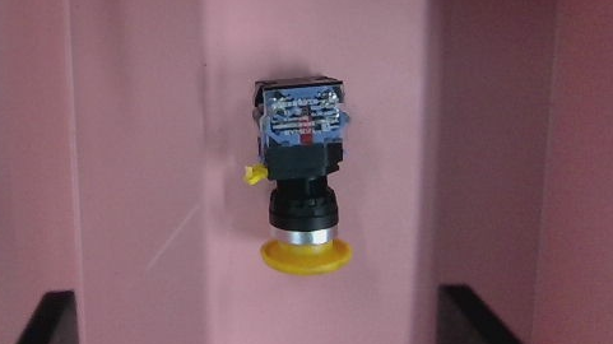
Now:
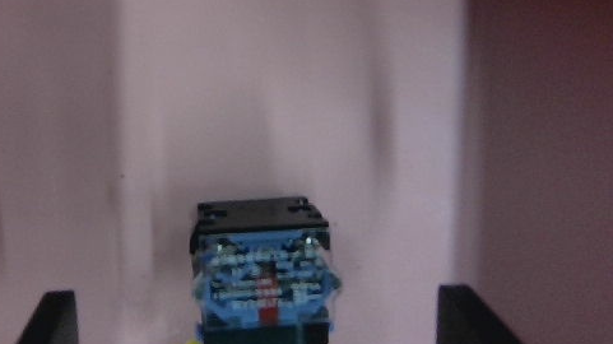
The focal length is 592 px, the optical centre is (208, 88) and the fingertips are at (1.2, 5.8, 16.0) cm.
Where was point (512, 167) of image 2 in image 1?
[463, 54]
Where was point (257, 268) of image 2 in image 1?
[299, 109]
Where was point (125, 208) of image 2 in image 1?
[207, 86]
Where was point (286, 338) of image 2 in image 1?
[317, 152]
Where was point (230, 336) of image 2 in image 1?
[282, 152]
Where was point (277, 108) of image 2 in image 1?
[305, 19]
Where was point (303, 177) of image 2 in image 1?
[323, 66]
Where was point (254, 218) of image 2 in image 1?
[295, 82]
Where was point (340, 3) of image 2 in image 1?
out of view
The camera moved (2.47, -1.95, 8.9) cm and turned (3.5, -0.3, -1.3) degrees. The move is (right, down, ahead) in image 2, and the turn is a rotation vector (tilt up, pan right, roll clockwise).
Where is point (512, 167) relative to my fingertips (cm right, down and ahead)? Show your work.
Same point in image 1: (463, 54)
Lens distortion: small
With the camera's turn undone = (463, 54) rotated by (-3.5, 0.3, 1.3) degrees = (467, 96)
Disparity in y = 96 − 167 = -71 px
Pixels from centre = 96 − 88 = 8 px
Depth = (focal length × move down − pixels from centre × move ahead) ÷ disparity = (592 × (-1.95) − 8 × 8.9) ÷ (-71) = (-1154.4 − 71.2) ÷ (-71) = -1225.6 ÷ (-71) = 17.3 cm
Right of the camera = (x − centre x) × depth ÷ focal length = (512 − 208) × 17.3 ÷ 592 = 8.9 cm
Down from the camera = (y − centre y) × depth ÷ focal length = (167 − 88) × 17.3 ÷ 592 = 2.3 cm
Offset = (right, down, depth) − fingertips = (8.9, 2.3, 17.3) − (1.2, 5.8, 16.0) = (7.7, -3.5, 1.3) cm
Would closing now pinch that exact spot? no
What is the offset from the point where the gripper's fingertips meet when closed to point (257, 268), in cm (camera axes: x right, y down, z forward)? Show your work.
Same point in image 1: (299, 109)
Lens distortion: small
With the camera's turn undone = (299, 109) rotated by (-3.5, 0.3, 1.3) degrees = (302, 147)
Disparity in y = 147 − 268 = -121 px
Pixels from centre = 147 − 88 = 59 px
Depth = (focal length × move down − pixels from centre × move ahead) ÷ disparity = (592 × (-1.95) − 59 × 8.9) ÷ (-121) = (-1154.4 − 525.1) ÷ (-121) = -1679.5 ÷ (-121) = 13.9 cm
Right of the camera = (x − centre x) × depth ÷ focal length = (257 − 208) × 13.9 ÷ 592 = 1.2 cm
Down from the camera = (y − centre y) × depth ÷ focal length = (268 − 88) × 13.9 ÷ 592 = 4.2 cm
Offset = (right, down, depth) − fingertips = (1.2, 4.2, 13.9) − (1.2, 5.8, 16.0) = (0.0, -1.6, -2.1) cm
Would closing now pinch that exact spot? maybe
